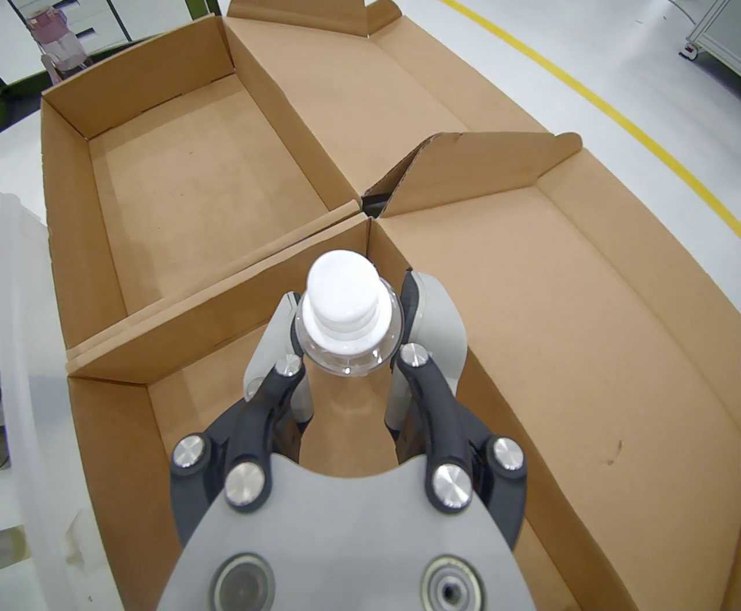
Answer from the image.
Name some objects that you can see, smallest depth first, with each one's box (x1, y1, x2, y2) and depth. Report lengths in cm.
- open cardboard box: [69, 132, 741, 610], 18.0 cm
- open cardboard box: [42, 0, 545, 358], 29.8 cm
- white drawer cabinet: [111, 0, 191, 41], 123.3 cm

